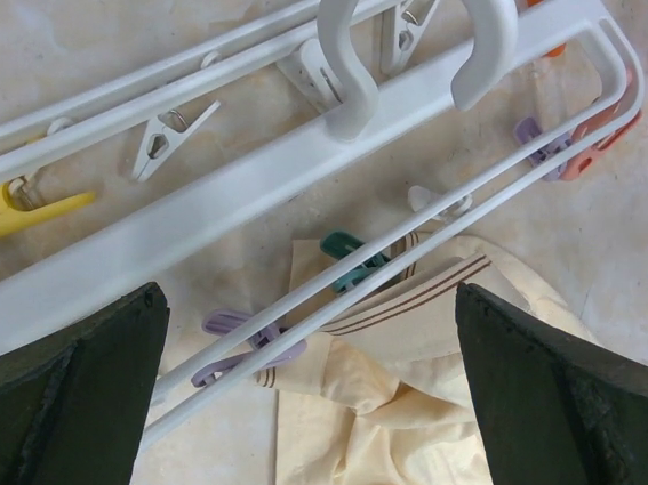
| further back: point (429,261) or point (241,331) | point (429,261) |
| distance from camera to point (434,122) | 293 millimeters |
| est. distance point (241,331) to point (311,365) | 77 millimeters |
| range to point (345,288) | 216 millimeters |
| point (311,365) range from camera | 262 millimeters |
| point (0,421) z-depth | 69 millimeters |
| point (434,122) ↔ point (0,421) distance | 268 millimeters |
